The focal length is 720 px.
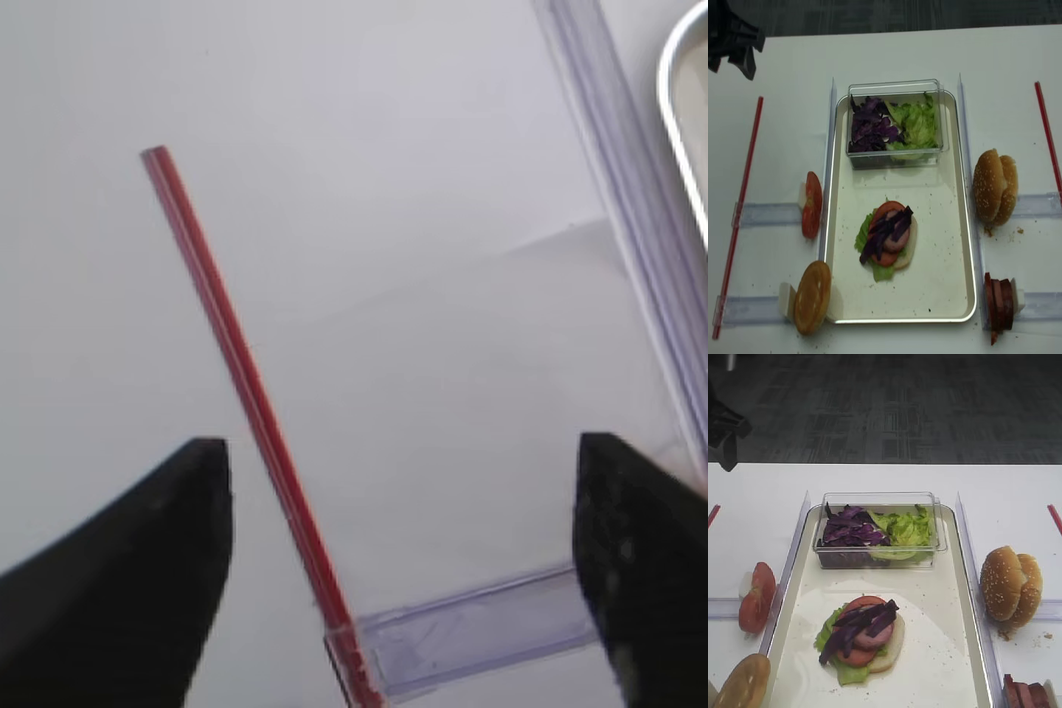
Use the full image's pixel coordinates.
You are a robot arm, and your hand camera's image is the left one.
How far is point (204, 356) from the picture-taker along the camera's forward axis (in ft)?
0.992

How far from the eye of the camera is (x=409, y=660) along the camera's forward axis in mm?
315

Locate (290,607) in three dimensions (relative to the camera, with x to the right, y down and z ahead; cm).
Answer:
(-2.6, 10.8, 31.9)

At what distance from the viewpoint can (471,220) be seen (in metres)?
0.274

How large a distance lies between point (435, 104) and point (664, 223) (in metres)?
0.096

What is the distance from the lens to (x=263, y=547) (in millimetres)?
315

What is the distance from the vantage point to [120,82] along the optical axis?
285 millimetres

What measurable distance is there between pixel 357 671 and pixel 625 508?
0.255 metres

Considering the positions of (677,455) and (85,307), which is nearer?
(677,455)

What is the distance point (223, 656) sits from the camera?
328 mm

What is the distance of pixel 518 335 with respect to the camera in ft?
0.918

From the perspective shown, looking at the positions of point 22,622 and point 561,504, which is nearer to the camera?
point 22,622

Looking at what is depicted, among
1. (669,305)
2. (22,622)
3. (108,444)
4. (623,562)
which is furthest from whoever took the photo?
(108,444)

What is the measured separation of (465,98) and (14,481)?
24.9cm

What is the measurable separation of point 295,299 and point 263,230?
30mm

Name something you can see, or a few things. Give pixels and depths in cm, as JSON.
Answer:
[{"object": "red strip", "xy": [244, 386], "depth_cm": 30.2}]

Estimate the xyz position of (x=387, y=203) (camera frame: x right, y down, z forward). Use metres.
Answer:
(0.013, -0.059, 0.278)

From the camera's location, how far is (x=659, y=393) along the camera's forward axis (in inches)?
10.85
